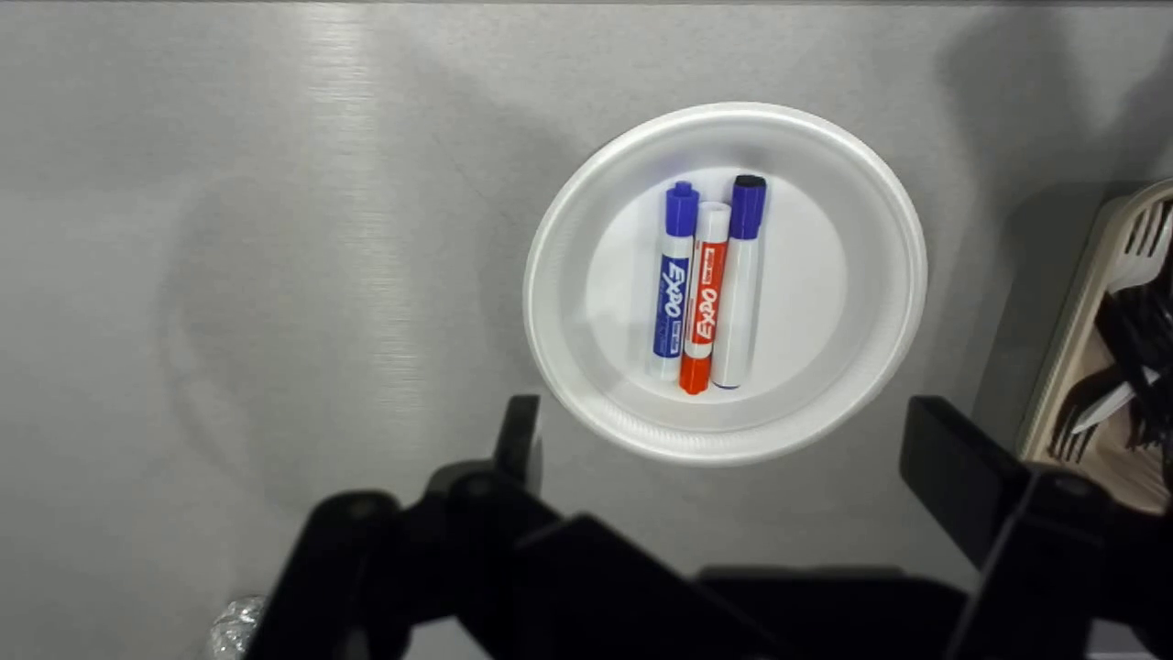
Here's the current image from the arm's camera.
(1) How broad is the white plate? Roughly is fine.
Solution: The estimated width of the white plate is 0.22 m.
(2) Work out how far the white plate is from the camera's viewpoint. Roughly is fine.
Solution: The z-distance from the camera to the white plate is 0.40 m.
